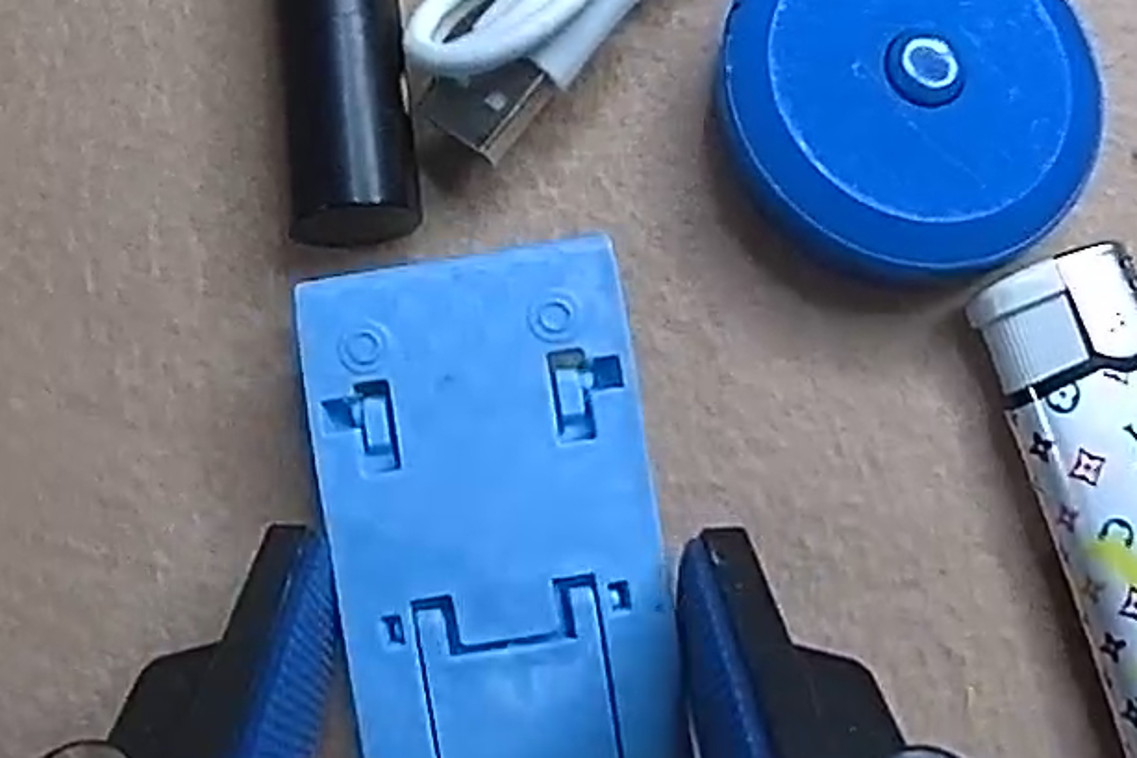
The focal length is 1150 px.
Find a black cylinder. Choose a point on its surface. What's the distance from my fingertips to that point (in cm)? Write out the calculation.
Where the fingertips would meet: pixel (513, 580), depth ≈ 12.9 cm
Black cylinder: pixel (336, 12), depth ≈ 14.1 cm
Forward = object depth - fingertip depth = 14.1 - 12.9 = 1.2 cm
Right of the fingertips ≈ -2.2 cm
Down from the fingertips ≈ -6.8 cm
Total distance = sqrt(forward^2 + right^2 + down^2) = sqrt(1.2^2 + (-2.2)^2 + (-6.8)^2) = 7.2 cm
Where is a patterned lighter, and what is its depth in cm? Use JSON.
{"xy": [1099, 414], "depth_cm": 12.4}
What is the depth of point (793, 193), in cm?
13.2
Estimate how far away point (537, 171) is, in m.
0.148
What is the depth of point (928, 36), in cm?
13.5
